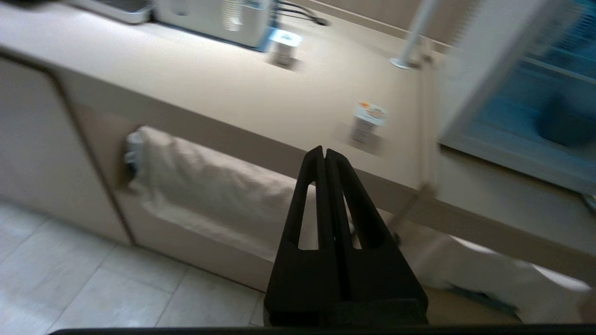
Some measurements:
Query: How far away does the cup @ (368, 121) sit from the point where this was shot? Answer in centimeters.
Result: Depth: 59.8 centimeters.
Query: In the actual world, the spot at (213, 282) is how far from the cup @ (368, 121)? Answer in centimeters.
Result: It's about 99.8 centimeters.
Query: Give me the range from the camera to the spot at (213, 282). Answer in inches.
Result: About 49.5 inches from the camera.
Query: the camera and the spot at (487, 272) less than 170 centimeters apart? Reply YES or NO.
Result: YES
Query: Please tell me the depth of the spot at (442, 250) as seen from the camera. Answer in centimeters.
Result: The spot at (442, 250) sits about 87.2 centimeters away.
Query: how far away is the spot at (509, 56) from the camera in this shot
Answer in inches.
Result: About 19.8 inches from the camera.
